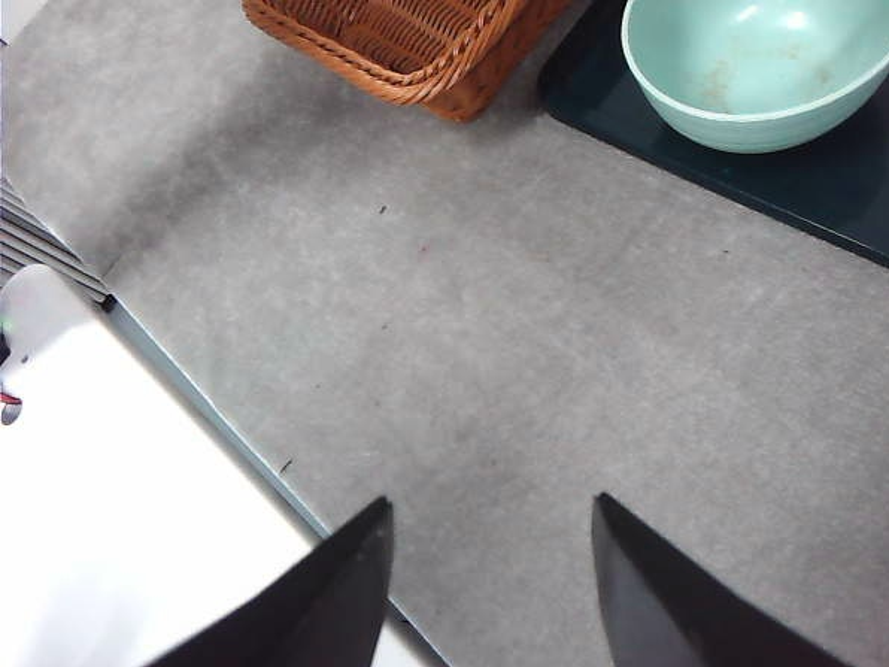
When the dark tray near (870, 187) is dragged toward the photo's centre, which side of it trails, left or right?
(A) right
(B) left
(A)
Suppose a camera move to centre the bowl near (743, 75) is too small. Which side of centre will the bowl near (743, 75) still be on, right or left?
(A) left
(B) right
(B)
